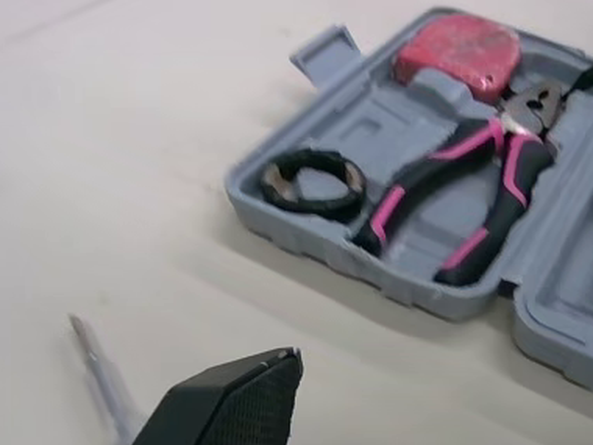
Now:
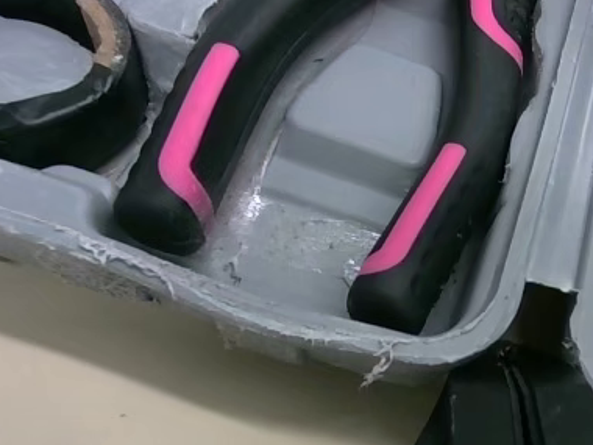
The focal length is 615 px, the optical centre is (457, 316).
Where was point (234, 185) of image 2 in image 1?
[395, 239]
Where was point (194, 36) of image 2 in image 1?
[388, 183]
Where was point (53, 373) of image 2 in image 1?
[315, 301]
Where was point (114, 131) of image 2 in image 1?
[352, 215]
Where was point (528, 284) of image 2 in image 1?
[502, 280]
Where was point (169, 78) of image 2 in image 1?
[373, 198]
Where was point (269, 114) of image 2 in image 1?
[412, 215]
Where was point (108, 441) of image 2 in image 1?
[332, 327]
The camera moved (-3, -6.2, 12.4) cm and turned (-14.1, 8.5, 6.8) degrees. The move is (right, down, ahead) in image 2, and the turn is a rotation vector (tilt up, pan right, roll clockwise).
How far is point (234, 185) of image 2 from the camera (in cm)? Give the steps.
Same point in image 1: (395, 239)
Lens distortion: small
Corrected for the turn = (395, 239) rotated by (14.1, -8.5, -6.8) degrees = (274, 87)
Disparity in y = 87 − 185 = -98 px
Pixels from centre = 87 − 316 = -229 px
Depth = (focal length × move down − pixels from centre × move ahead) / disparity = (615 × (-6.2) − (-229) × 12.4) / (-98) = (-3813 − (-2839.6)) / (-98) = -973.4 / (-98) = 9.9 cm
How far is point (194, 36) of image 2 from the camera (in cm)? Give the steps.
Same point in image 1: (388, 183)
Lens distortion: small
Corrected for the turn = (388, 183) rotated by (14.1, -8.5, -6.8) degrees = (255, 21)
Disparity in x = 255 − 194 = 61 px
Pixels from centre = 255 − 457 = -202 px
Depth = (focal length × move right − pixels from centre × move ahead) / disparity = (615 × (-3) − (-202) × 12.4) / 61 = (-1845 − (-2504.8)) / 61 = 659.8 / 61 = 10.8 cm
